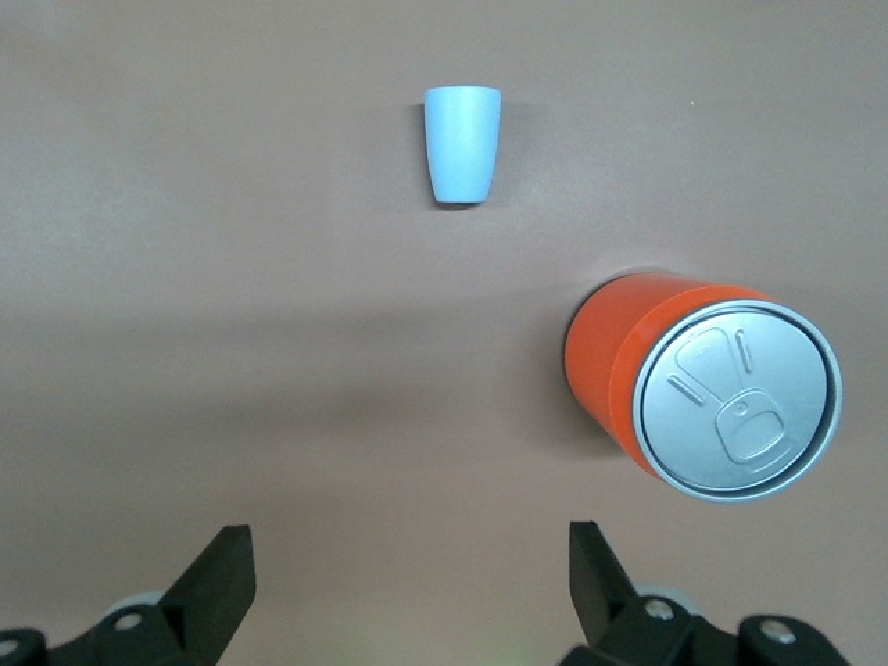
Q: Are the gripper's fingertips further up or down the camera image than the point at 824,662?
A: Up
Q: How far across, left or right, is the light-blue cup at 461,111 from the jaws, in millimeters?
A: right: 27
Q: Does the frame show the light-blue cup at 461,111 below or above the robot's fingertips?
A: Above
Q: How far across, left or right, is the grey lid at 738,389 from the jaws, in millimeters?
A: right: 241
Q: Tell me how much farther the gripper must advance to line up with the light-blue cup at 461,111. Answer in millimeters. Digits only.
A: 366
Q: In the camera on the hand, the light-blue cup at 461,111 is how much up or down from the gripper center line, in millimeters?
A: up: 228
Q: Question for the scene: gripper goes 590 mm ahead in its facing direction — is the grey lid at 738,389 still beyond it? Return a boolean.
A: False
